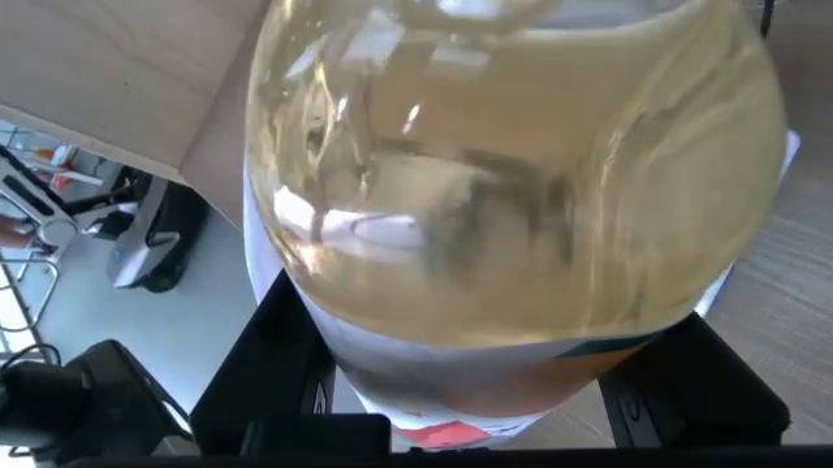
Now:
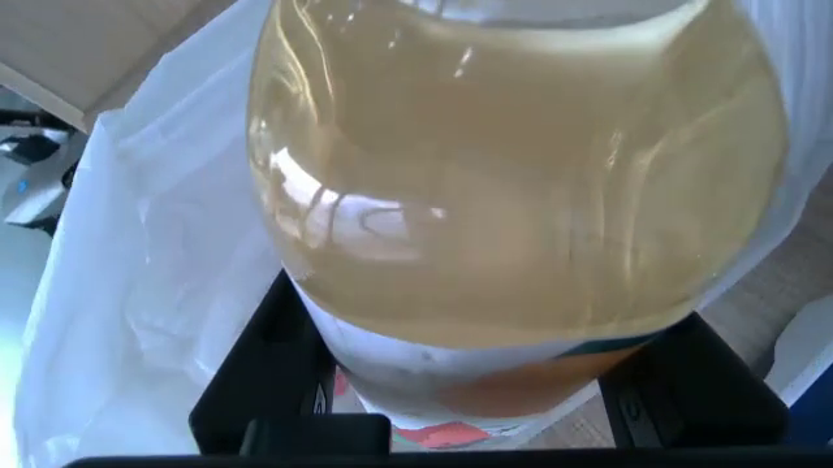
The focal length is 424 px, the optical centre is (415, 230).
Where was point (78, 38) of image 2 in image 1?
[164, 120]
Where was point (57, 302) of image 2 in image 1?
[253, 239]
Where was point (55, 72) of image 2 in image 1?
[156, 148]
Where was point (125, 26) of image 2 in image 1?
[189, 102]
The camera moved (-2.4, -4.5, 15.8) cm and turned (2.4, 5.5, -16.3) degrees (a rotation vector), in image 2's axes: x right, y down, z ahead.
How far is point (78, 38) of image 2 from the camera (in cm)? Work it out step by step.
In image 1: (164, 120)
Lens distortion: small
Without the rotation = (164, 120) rotated by (-2.4, -5.5, 16.3) degrees = (152, 58)
Parallax in x = 152 − 78 = 74 px
Pixels from centre = 152 − 415 = -263 px
Depth = (focal length × move right − pixels from centre × move ahead) / parallax = (424 × (-2.4) − (-263) × 15.8) / 74 = (-1017.6 − (-4155.4)) / 74 = 3137.8 / 74 = 42.4 cm
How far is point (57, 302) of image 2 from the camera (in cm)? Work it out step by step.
In image 1: (253, 239)
Lens distortion: small
Without the rotation = (253, 239) rotated by (-2.4, -5.5, 16.3) degrees = (207, 204)
Parallax in x = 207 − 57 = 150 px
Pixels from centre = 207 − 415 = -208 px
Depth = (focal length × move right − pixels from centre × move ahead) / parallax = (424 × (-2.4) − (-208) × 15.8) / 150 = (-1017.6 − (-3286.4)) / 150 = 2268.8 / 150 = 15.1 cm
